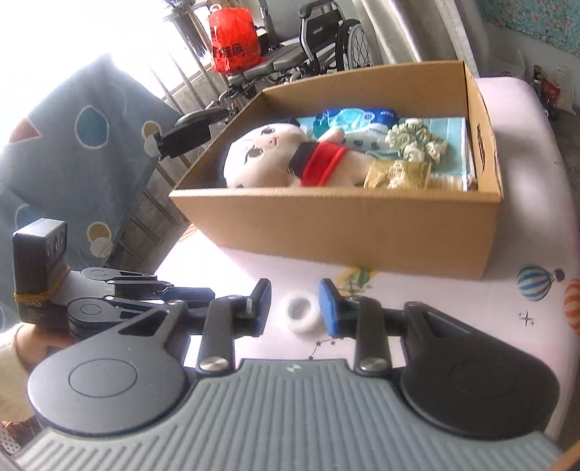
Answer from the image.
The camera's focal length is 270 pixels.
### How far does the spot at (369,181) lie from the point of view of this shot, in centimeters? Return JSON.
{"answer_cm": 33.2}

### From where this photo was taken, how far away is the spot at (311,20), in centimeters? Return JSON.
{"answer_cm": 96.2}

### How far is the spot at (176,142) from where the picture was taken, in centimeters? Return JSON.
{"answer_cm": 99.9}

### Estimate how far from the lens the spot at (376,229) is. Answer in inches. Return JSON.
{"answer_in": 9.4}

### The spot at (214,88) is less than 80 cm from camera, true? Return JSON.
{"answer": false}

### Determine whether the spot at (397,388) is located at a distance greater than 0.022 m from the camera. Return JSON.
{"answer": true}

